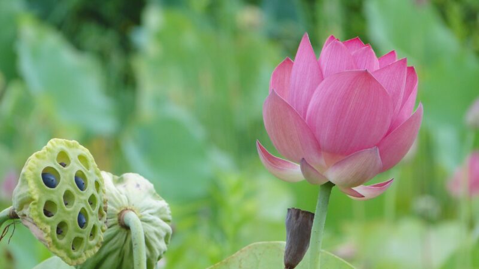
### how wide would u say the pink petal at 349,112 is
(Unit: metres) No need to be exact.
Roughly 0.07 metres.

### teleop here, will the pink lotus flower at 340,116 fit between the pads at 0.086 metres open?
No.

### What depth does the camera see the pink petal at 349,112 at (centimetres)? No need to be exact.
Somewhere near 84 centimetres.

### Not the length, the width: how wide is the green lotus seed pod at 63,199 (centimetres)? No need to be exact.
Around 10 centimetres across.

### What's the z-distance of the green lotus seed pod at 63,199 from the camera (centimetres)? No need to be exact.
That's 80 centimetres.

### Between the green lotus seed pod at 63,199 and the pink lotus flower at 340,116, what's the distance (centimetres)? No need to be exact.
Best guess: 23 centimetres.

